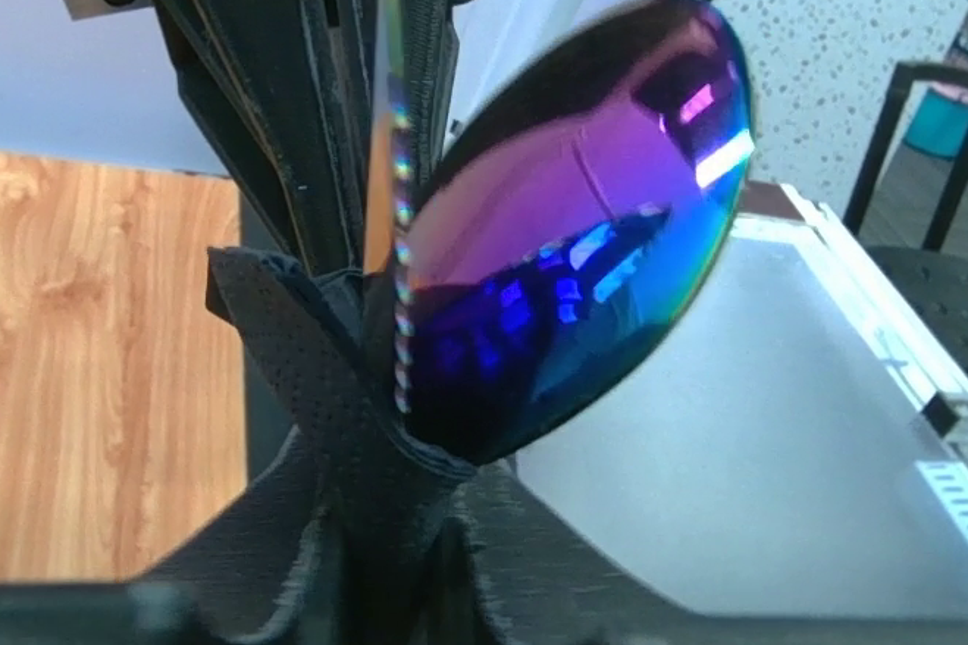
To grasp the iridescent spoon at (566,235), the gripper must open about 3 centimetres.
Based on the photo, the length of the iridescent spoon at (566,235) is estimated at 5 centimetres.
From the lens, the iridescent spoon at (566,235) is about 9 centimetres away.
